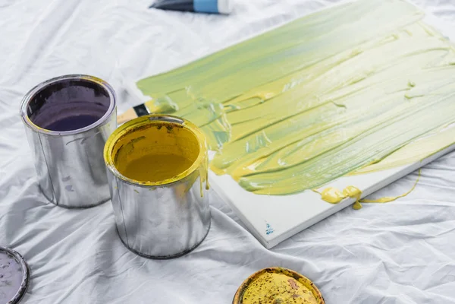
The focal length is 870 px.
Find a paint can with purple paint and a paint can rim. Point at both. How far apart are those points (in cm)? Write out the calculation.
Paint can with purple paint: pixel (70, 137), depth ≈ 91.5 cm
Paint can rim: pixel (150, 122), depth ≈ 93.1 cm
Offset in the image plane ≈ 8.4 cm
Depth offset = 93.1 - 91.5 = 1.6 cm
Straight-line distance = √(offset in the image plane² + depth offset²) = √(8.4² + 1.6²) = 8.6 cm
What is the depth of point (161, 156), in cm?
94.8
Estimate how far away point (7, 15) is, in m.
1.264
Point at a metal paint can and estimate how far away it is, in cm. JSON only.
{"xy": [158, 185], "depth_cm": 85.9}
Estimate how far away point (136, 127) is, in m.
0.924
